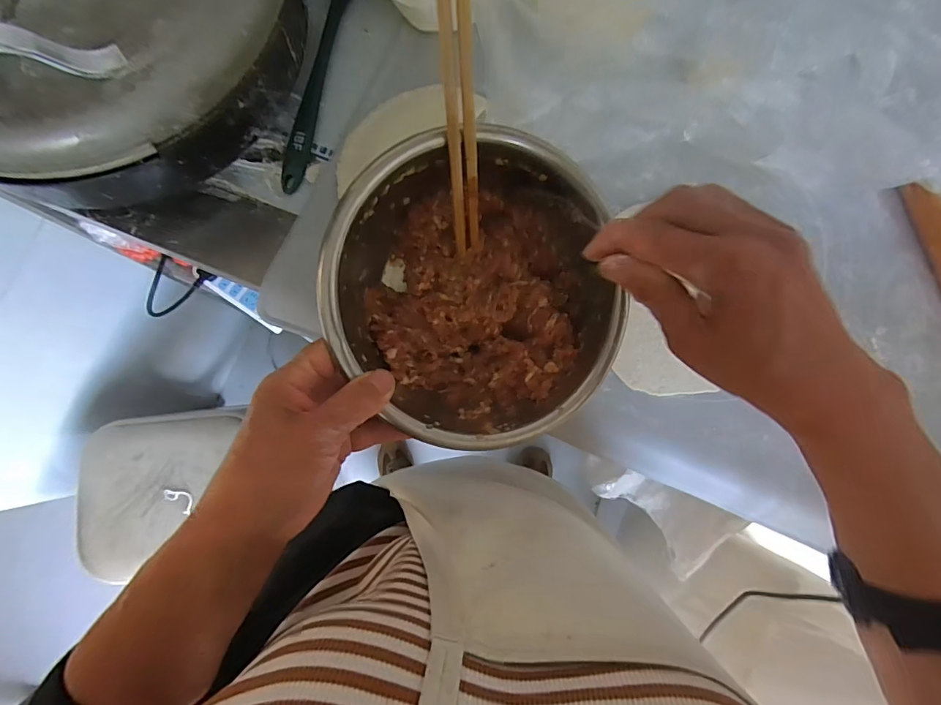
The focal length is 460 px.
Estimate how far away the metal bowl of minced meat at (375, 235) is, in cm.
32.7
